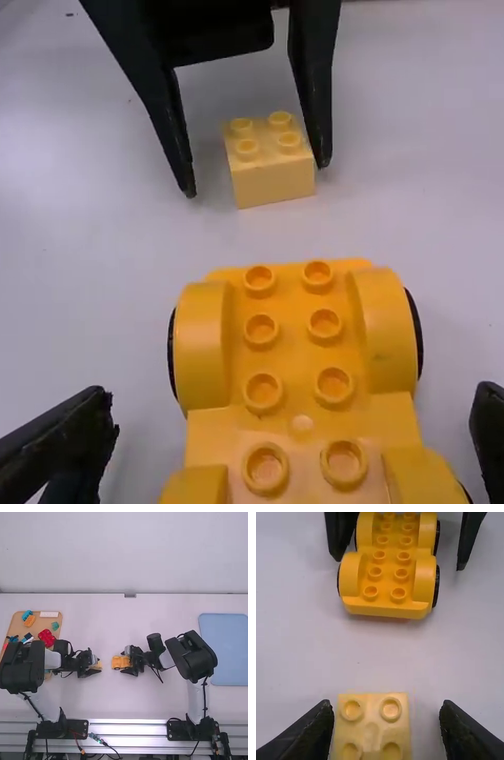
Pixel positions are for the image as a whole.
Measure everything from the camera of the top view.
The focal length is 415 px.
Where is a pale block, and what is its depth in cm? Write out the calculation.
Pixel: (269, 161)
Edges: (228, 166), (309, 150)
Span in the image = √((309 − 228)² + (166 − 150)²) = 83 px
True span ≈ 3.1 cm
Distance = focal length × true span / span in the image = 415 × 3.1 / 83 = 15.5 cm
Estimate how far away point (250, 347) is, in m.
0.101
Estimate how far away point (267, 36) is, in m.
0.190
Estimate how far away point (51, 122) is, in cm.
22.2
